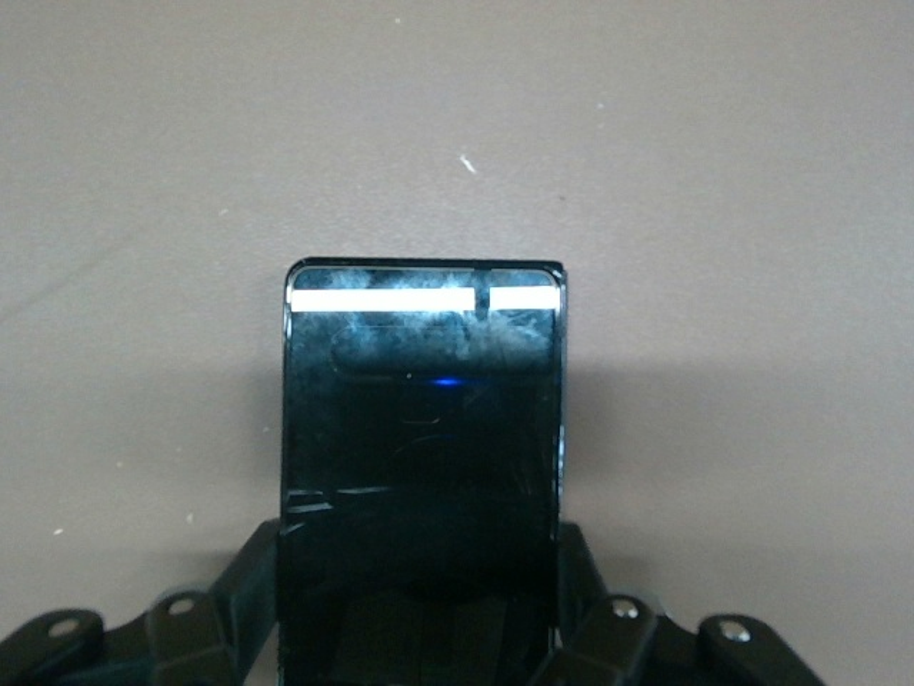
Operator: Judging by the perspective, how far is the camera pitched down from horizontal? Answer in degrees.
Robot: Roughly 89°
